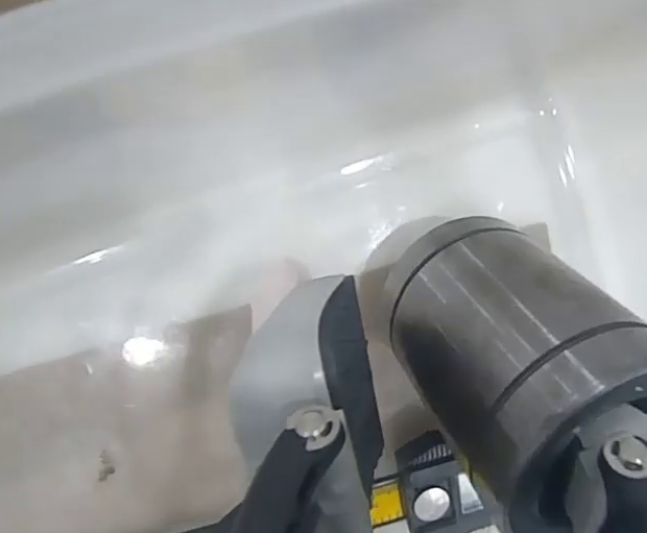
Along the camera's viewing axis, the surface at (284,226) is 0.151 m out.
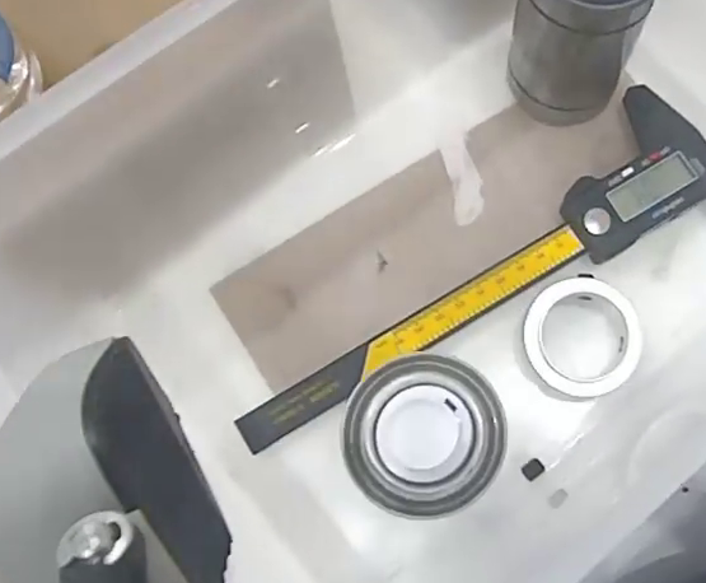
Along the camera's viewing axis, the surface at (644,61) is 0.280 m out.
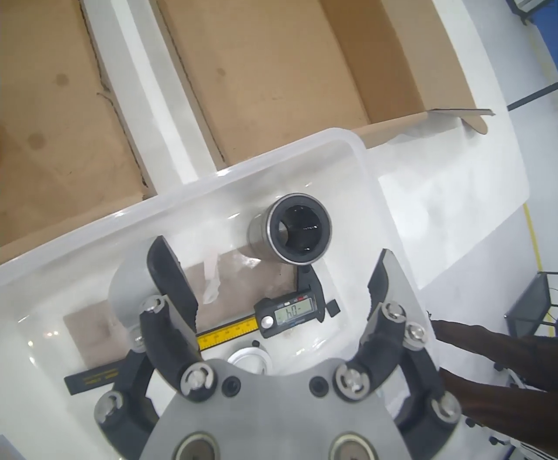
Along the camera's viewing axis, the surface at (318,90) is 0.236 m out.
